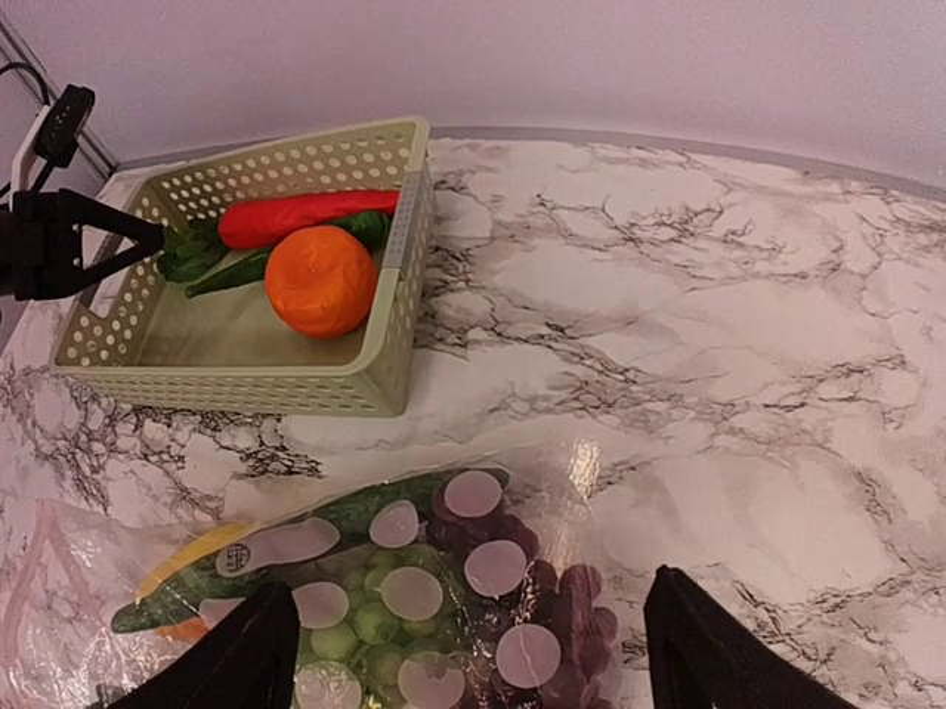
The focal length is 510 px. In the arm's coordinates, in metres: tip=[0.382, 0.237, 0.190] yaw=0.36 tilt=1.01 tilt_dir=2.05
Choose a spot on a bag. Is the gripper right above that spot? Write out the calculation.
Bag: pixel (448, 584)
Going straight down, the gripper lands at: (520, 613)
Gap right in the image ~ -0.030 m
Gap up in the image ~ 0.013 m
Image right, in the arm's axes = (cos(yaw), sin(yaw)) = (cos(0.36), sin(0.36)) = (0.936, 0.352)
Image up, in the arm's axes = (-sin(yaw), cos(yaw)) = (-0.352, 0.936)
Move = gap right * image right + gap up * image up = -0.030 * (0.936, 0.352) + 0.013 * (-0.352, 0.936) = (-0.033, 0.002) m
New position = tip + move = (0.382, 0.237) + (-0.033, 0.002) = (0.349, 0.239) m
Distance to move = sqrt((-0.033)**2 + 0.002**2) = 0.033 m
Lined up (within 0.02 m)? 0.033 >= 0.02, so no
